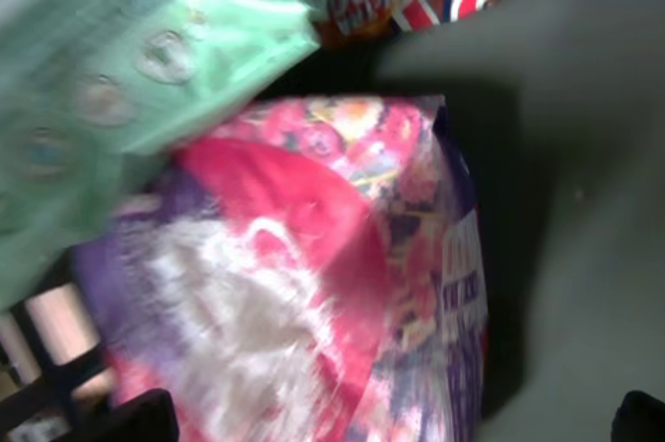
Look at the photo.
| depth at the mint-green packet | 10.7 cm |
| sideways and up-down end effector shift to the mint-green packet | left by 7.2 cm / up by 6.1 cm |
